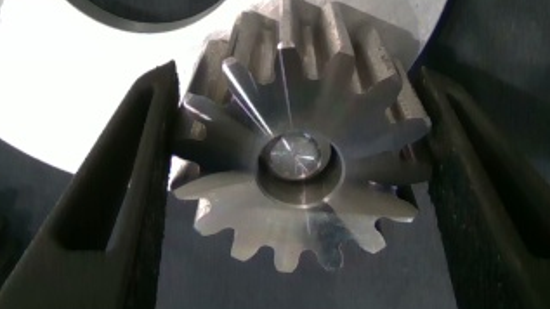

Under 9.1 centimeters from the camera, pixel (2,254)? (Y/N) N
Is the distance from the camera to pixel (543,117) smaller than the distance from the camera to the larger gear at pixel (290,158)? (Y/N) N
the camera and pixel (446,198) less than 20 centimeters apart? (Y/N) Y
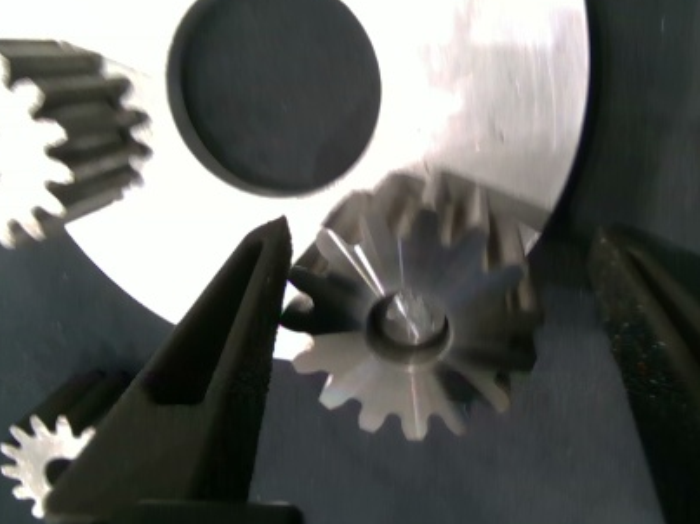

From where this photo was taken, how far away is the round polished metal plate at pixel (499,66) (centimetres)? 11.4 centimeters or so.
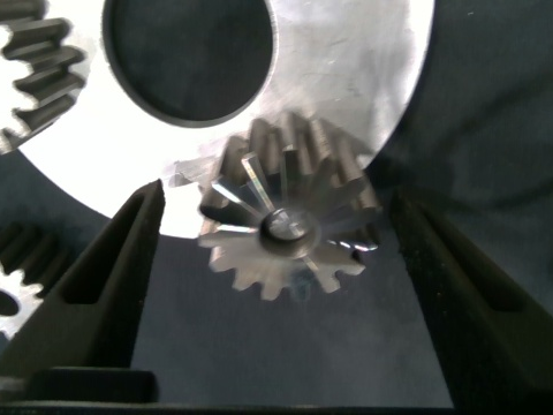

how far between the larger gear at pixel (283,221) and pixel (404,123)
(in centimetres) I'd say 5.8 centimeters.
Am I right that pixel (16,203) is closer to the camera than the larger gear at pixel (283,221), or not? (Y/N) N
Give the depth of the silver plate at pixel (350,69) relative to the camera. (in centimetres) Approximately 11.1 centimeters.
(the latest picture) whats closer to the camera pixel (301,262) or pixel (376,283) Pixel (301,262) sits closer.
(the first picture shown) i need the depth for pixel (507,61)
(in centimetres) I'd estimate 13.7 centimeters.
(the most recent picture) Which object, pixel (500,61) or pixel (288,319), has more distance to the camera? Pixel (288,319), I'd say.
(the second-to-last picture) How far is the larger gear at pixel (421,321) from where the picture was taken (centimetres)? The depth is 11.0 centimeters.
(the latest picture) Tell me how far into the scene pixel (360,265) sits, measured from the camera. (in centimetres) 11.0 centimeters, roughly.
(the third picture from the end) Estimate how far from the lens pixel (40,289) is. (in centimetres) 7.1 centimeters from the camera.
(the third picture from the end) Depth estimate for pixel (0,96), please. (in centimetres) Its depth is about 13.4 centimeters.
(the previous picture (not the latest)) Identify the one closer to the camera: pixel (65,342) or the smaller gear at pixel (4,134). The closer one is the smaller gear at pixel (4,134).
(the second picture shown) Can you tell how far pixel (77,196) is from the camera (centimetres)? Estimated at 12.0 centimeters.
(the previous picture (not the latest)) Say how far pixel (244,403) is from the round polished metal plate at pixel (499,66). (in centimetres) Roughly 8.2 centimeters.
